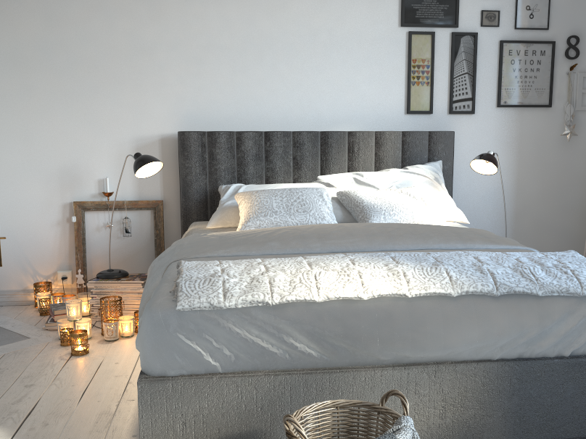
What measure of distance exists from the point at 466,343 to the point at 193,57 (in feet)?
8.68

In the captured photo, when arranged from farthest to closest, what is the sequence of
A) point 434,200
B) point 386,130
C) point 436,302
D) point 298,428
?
point 386,130 > point 434,200 > point 436,302 > point 298,428

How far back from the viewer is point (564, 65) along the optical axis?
4131mm

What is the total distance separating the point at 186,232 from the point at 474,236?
154 cm

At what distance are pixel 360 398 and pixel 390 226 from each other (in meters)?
1.10

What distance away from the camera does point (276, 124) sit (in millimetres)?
4007

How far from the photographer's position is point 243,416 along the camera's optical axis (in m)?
1.93

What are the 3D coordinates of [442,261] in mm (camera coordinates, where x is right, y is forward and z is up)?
(496, 2120, -139)

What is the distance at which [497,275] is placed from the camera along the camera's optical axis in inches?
79.7

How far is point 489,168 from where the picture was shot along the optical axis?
362 centimetres

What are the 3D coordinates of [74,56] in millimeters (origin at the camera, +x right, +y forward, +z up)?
(-1282, 3849, 954)

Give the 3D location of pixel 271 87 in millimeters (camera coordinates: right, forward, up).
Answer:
(-130, 3975, 811)

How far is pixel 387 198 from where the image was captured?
11.2ft

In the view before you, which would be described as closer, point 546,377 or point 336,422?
point 336,422

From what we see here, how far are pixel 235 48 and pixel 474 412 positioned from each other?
2692 mm

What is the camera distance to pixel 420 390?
6.47ft

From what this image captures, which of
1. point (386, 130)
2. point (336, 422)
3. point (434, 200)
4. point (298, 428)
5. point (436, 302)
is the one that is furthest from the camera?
point (386, 130)

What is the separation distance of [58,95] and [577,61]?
3250mm

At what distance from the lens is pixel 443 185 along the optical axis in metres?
3.80

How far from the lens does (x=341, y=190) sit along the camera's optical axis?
359 centimetres

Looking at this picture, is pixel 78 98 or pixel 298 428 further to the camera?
pixel 78 98

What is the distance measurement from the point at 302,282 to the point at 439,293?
0.42 metres

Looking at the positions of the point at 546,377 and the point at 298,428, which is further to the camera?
the point at 546,377
